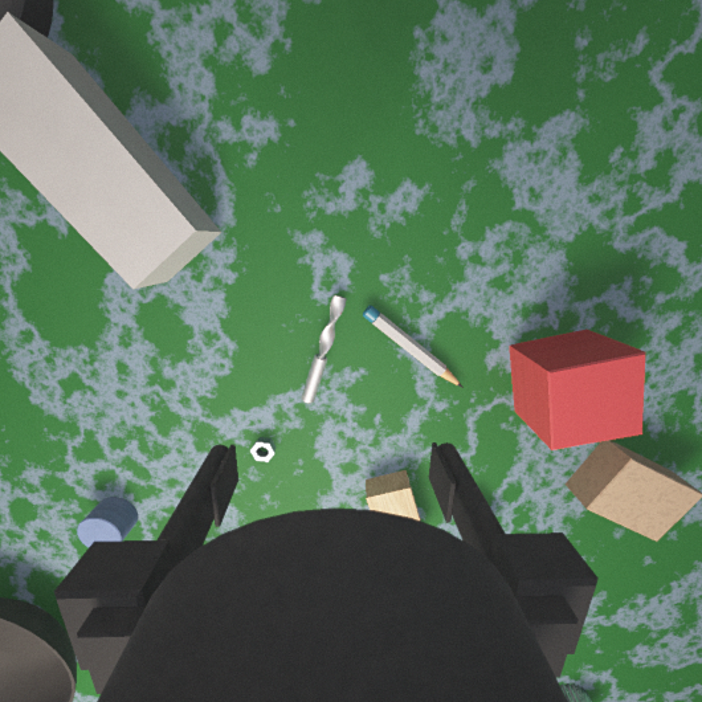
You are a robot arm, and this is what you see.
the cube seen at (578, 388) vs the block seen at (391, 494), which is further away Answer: block
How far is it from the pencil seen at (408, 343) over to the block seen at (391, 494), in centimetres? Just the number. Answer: 11.8
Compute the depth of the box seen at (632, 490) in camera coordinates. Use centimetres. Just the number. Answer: 25.2
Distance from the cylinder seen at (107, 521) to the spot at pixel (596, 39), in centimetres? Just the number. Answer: 45.8
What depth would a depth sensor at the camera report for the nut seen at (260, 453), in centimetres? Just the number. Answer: 27.4
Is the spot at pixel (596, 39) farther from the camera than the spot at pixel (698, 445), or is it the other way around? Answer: spot at pixel (698, 445)
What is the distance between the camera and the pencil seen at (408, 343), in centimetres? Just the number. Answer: 24.1
